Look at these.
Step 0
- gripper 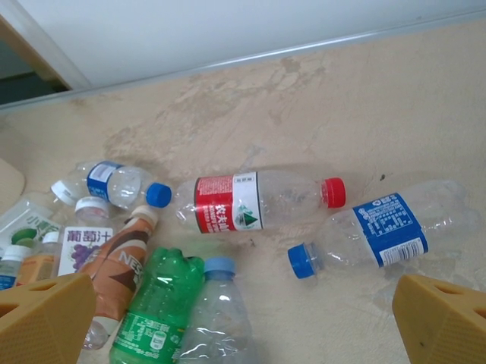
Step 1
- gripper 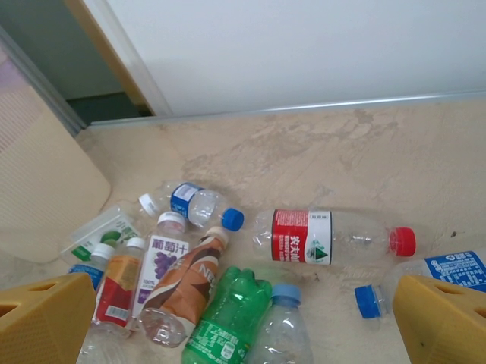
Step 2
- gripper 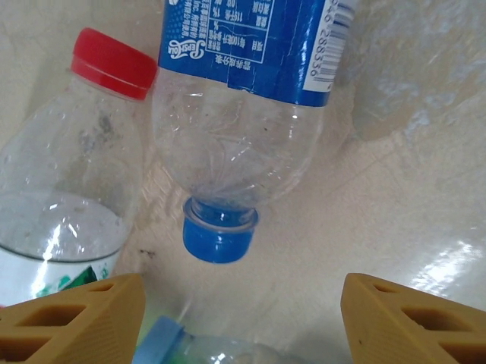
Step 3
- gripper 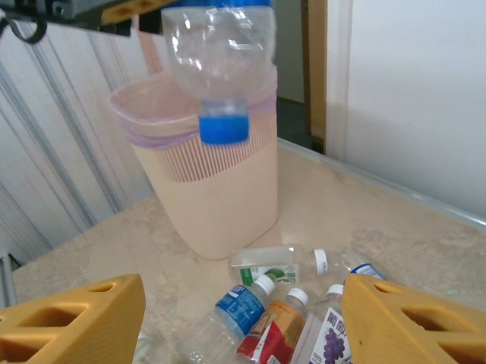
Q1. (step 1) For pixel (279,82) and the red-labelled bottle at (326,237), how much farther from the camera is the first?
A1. Around 34.0 centimetres

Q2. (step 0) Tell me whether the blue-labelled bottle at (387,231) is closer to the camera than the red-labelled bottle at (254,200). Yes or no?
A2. Yes

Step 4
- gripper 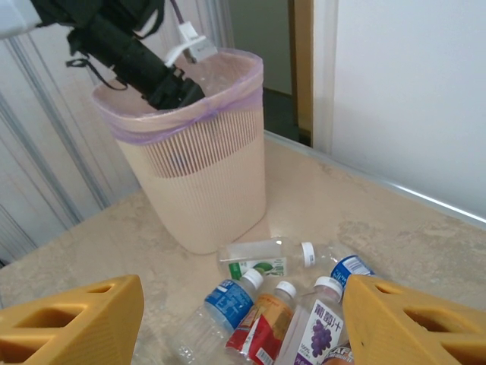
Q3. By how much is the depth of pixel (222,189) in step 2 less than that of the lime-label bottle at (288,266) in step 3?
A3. 37.4 centimetres

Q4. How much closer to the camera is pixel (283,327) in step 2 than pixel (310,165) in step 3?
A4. 61.2 centimetres

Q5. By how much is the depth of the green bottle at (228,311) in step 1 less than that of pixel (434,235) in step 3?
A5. 23.5 centimetres

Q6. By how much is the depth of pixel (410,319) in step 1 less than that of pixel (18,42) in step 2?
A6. 7.7 centimetres

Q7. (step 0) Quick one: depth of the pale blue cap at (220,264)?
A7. Around 29.4 centimetres

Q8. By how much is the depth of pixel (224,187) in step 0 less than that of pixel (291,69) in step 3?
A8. 233.8 centimetres

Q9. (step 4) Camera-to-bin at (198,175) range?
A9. Around 44.7 centimetres

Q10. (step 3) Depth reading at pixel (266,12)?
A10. Around 15.3 centimetres

